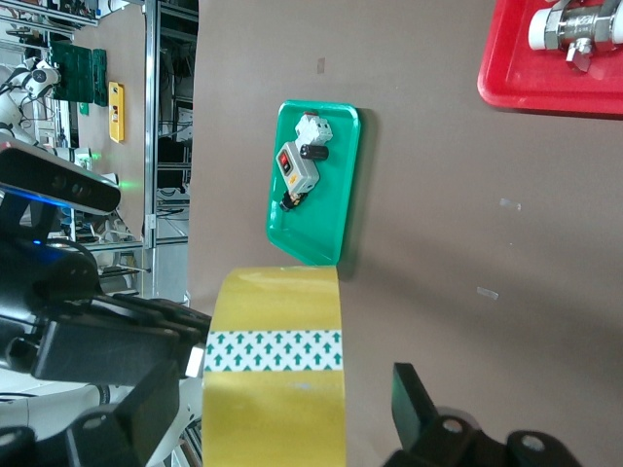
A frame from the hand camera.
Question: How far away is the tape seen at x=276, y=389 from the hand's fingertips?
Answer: It measures 1.4 in.

